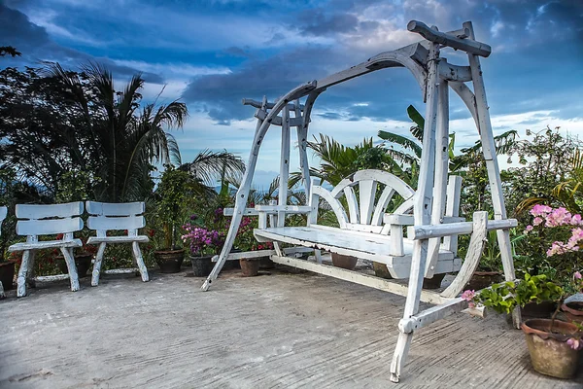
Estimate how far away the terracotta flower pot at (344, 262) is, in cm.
477.9
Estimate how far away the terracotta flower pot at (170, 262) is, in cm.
505.1
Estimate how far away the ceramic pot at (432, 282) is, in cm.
382.8
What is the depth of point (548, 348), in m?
2.07
